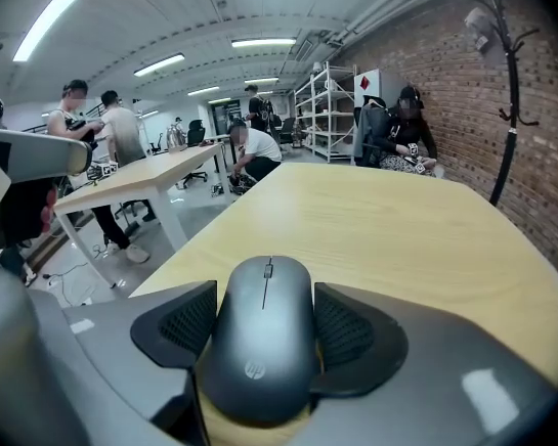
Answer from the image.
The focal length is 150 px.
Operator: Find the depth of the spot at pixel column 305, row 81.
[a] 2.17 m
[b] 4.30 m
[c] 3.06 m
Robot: b
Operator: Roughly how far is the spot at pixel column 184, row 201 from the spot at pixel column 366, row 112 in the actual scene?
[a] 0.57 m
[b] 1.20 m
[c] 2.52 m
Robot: c
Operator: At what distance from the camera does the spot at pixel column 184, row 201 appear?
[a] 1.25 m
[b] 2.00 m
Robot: b
